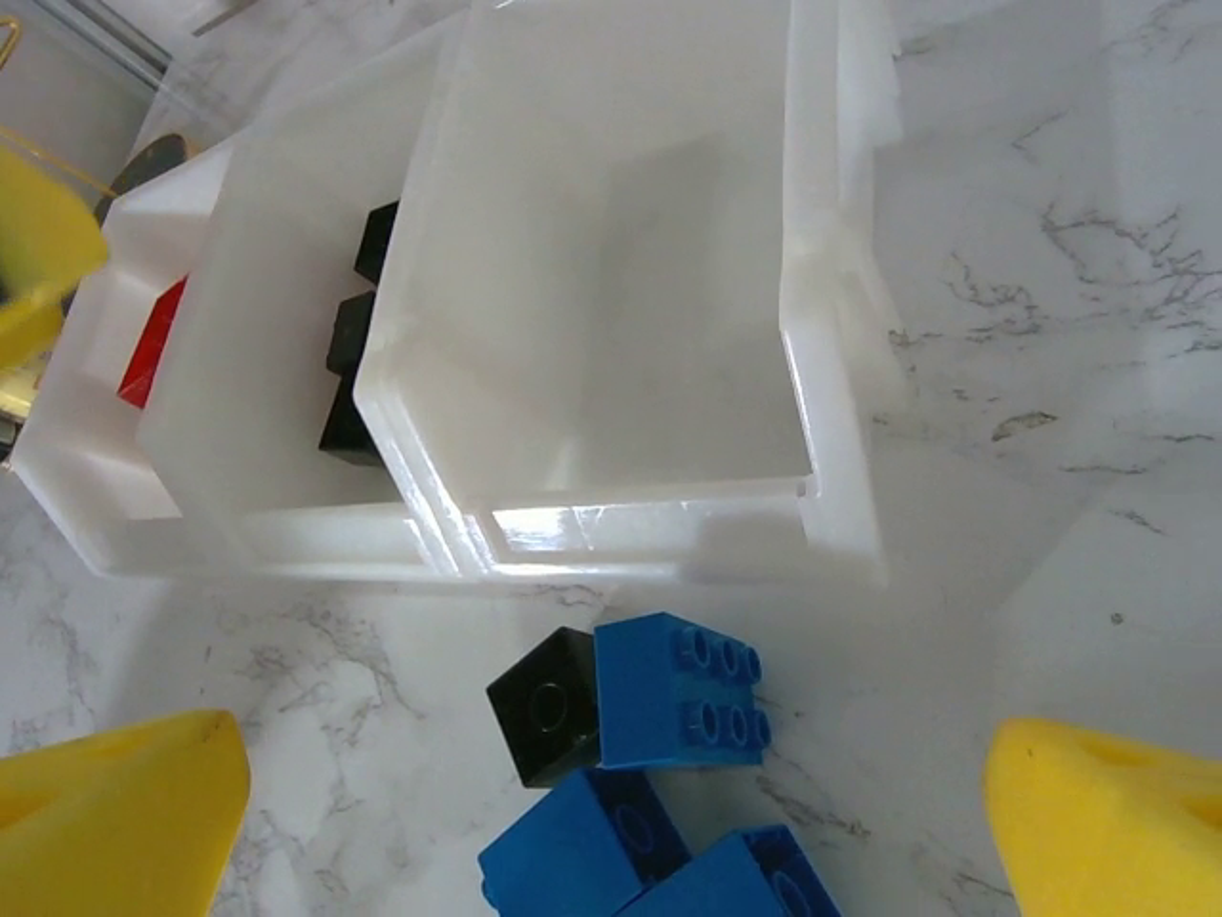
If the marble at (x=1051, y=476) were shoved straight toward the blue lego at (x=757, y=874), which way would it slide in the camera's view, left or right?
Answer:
Left
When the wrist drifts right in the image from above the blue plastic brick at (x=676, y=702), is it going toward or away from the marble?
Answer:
Toward
